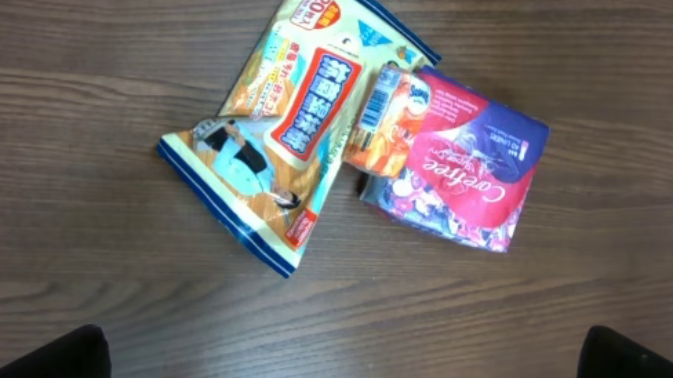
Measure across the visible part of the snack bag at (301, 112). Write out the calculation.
Real span: about 21.4 cm
Edge pixels: (217, 216), (384, 10)
Span in the image = sqrt((384 - 217)^2 + (216 - 10)^2) = 265 px
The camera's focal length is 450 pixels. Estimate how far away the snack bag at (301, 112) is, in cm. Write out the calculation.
Distance from the camera = focal length * real span / span in the image = 450 * 21.4 / 265 = 36.3 cm
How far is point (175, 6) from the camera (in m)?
0.353
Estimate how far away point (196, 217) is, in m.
0.370
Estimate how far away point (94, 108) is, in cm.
34.5
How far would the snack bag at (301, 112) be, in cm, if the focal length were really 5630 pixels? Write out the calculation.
Distance from the camera = focal length * real span / span in the image = 5630 * 21.4 / 265 = 454.6 cm
